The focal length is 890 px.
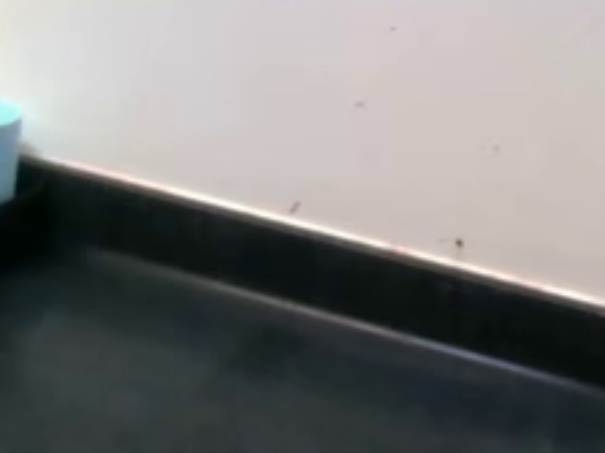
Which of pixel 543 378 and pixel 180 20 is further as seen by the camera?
pixel 180 20

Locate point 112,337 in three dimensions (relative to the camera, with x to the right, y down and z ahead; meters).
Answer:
(-0.100, 0.060, 0.480)

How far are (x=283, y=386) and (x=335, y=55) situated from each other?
182 millimetres

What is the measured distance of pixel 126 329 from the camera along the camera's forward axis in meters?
0.487

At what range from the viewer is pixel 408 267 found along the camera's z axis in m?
0.499

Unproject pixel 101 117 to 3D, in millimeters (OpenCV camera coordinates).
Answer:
(-118, -63, 557)

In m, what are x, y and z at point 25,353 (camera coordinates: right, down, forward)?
(-0.137, 0.065, 0.454)

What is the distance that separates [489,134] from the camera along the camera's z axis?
1.572 ft

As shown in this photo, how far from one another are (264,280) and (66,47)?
18.0 cm

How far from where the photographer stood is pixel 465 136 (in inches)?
19.06

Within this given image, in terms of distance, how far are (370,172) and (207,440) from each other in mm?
185

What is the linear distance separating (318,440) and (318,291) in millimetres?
128

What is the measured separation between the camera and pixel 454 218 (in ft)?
1.634

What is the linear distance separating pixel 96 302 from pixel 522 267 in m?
0.241

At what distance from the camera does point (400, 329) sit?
0.510 m

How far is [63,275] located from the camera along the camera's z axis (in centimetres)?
54.1

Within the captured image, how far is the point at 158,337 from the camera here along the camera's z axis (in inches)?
19.08

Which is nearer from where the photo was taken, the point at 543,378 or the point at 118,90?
the point at 543,378

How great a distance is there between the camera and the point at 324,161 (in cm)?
51.6
